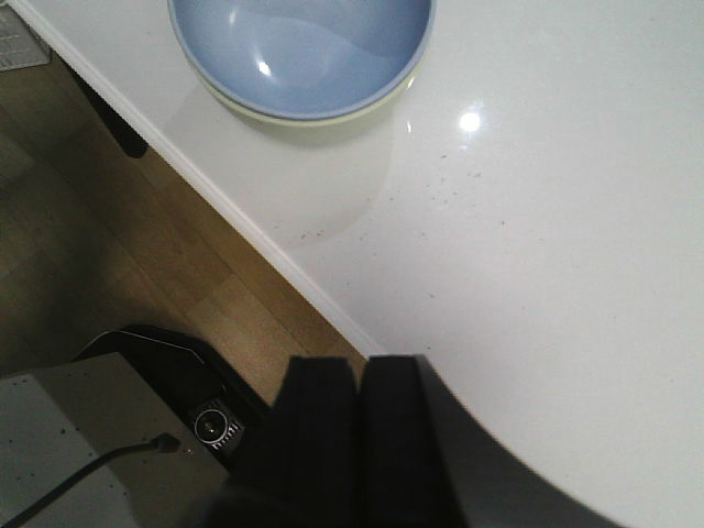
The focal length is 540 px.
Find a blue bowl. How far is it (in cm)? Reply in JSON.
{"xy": [289, 59], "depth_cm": 32.6}
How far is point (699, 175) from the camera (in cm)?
32.5
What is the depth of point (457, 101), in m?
0.339
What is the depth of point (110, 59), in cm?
34.6
